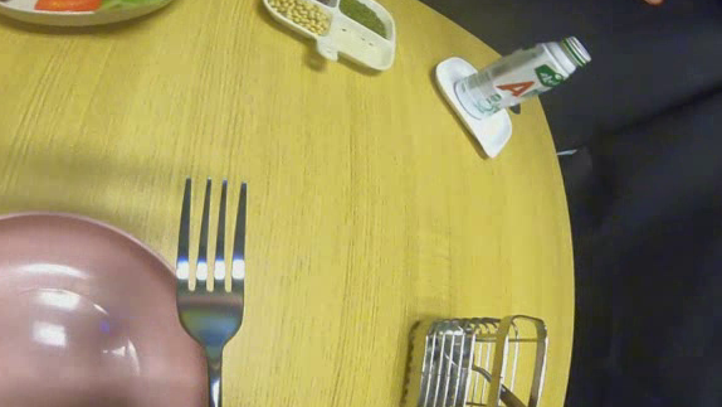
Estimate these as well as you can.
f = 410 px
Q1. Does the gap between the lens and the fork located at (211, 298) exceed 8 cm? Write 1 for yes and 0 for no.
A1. 1

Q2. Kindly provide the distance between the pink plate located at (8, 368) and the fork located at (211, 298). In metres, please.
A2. 0.163 m

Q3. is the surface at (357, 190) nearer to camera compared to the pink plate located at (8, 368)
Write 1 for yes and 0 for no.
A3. 0

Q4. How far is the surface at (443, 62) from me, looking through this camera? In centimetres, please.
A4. 56.6 cm

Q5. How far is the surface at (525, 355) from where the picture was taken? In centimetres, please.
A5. 49.7 cm

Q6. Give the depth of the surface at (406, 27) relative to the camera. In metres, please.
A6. 0.577 m

